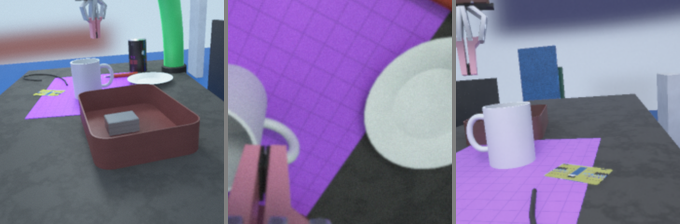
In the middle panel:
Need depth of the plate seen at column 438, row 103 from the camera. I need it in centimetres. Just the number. 32.2
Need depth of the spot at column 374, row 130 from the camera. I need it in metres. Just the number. 0.313
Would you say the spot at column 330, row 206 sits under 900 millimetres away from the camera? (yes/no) Yes
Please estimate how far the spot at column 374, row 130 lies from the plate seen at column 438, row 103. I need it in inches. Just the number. 2.8
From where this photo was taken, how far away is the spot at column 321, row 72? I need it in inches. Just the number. 11.4
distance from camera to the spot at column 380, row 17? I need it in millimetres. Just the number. 279
